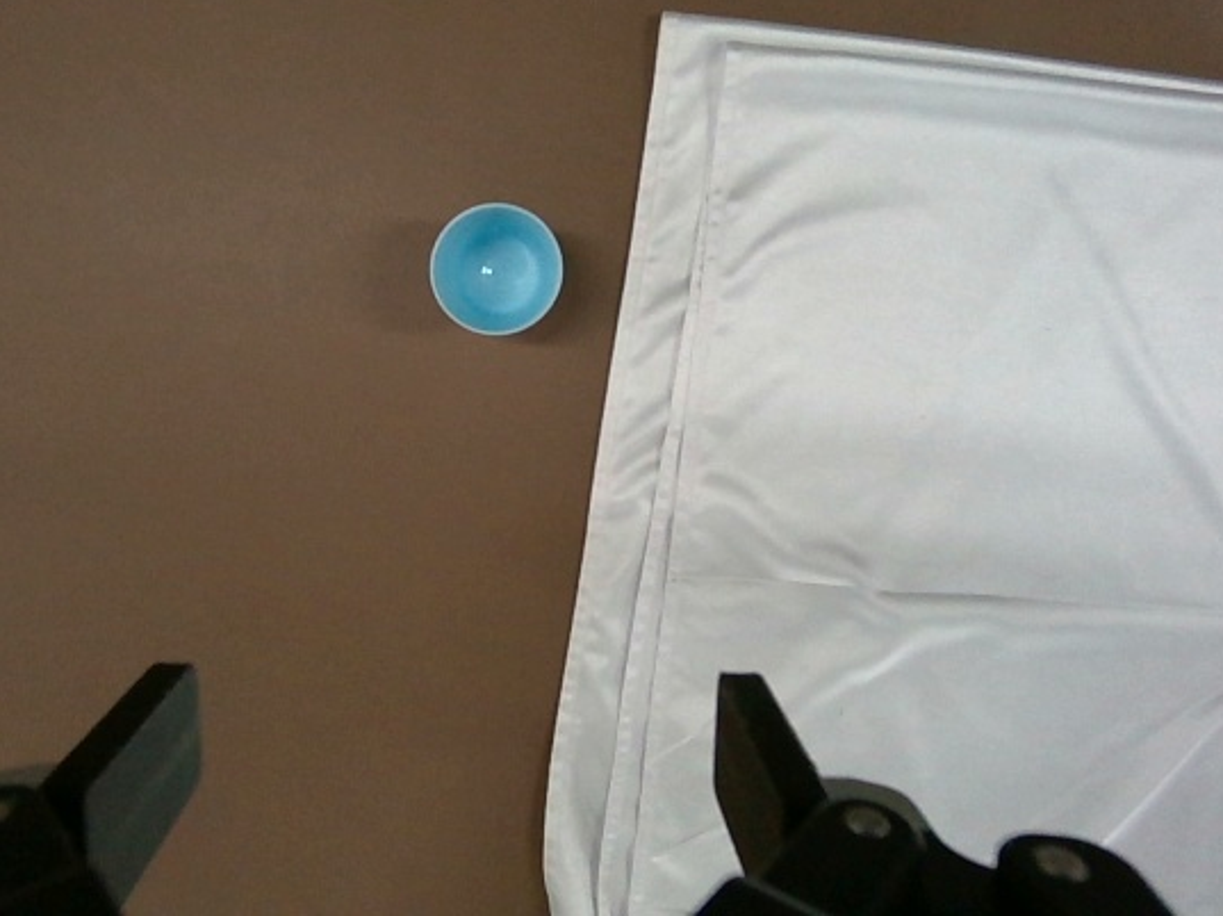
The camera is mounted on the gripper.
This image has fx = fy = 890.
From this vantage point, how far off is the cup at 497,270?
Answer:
Maybe 58.7 centimeters.
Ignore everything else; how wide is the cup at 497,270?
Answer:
Maybe 8.5 centimeters.
